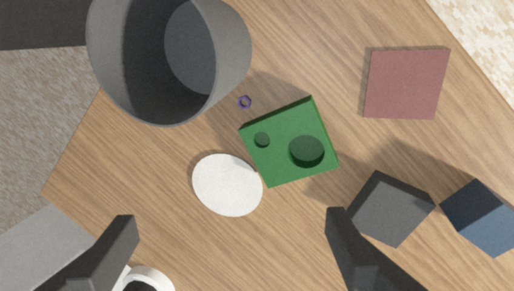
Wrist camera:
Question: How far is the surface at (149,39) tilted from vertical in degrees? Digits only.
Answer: 2

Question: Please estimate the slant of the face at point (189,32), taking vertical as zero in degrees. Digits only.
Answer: 90

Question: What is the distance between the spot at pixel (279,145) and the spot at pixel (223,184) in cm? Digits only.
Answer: 10.2

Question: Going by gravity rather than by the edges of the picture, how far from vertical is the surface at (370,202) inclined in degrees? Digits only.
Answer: 90

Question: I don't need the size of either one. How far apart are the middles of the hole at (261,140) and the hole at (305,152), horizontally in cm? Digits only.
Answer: 4.6

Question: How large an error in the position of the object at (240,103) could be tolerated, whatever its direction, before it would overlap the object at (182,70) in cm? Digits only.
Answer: 1.0

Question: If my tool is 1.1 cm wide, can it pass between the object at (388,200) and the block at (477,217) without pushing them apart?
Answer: yep

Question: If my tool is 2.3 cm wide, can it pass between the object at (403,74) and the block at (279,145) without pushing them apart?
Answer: yep

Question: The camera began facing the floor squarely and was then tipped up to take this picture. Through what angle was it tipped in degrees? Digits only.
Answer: 27

